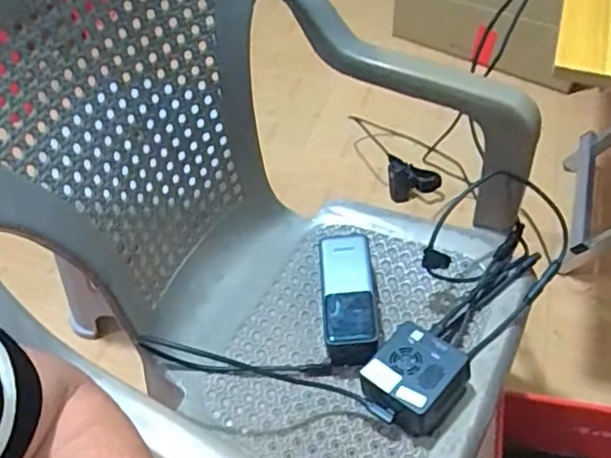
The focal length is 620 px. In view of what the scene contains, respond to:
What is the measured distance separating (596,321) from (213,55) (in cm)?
75.6

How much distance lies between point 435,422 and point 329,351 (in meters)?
0.120

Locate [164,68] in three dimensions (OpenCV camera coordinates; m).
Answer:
(-0.128, -0.145, 0.566)

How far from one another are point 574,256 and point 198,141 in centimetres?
67.7

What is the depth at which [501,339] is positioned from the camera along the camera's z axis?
62.2cm

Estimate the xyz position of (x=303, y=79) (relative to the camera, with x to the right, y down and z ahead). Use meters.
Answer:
(-0.004, -0.343, 1.429)

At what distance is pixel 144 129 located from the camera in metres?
0.568

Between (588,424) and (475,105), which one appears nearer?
(475,105)

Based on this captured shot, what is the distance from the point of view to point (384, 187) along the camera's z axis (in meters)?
1.215

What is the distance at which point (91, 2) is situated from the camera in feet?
1.662

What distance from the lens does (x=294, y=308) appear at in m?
0.683

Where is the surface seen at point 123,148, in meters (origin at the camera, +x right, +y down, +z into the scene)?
(-0.160, -0.071, 0.550)

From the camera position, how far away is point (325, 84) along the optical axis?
1384mm

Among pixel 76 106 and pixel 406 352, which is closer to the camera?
pixel 76 106

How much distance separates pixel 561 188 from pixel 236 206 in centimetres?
73.5

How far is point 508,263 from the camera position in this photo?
2.174 feet

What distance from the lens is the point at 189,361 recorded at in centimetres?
61.5

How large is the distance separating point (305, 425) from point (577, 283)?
647 millimetres

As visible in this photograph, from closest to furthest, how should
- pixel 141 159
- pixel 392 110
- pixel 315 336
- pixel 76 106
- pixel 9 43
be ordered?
1. pixel 9 43
2. pixel 76 106
3. pixel 141 159
4. pixel 315 336
5. pixel 392 110

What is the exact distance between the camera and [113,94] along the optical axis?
0.536 meters

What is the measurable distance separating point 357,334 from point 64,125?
32.0 centimetres

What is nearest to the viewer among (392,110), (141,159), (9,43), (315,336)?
(9,43)

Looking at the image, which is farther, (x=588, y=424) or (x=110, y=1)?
(x=588, y=424)
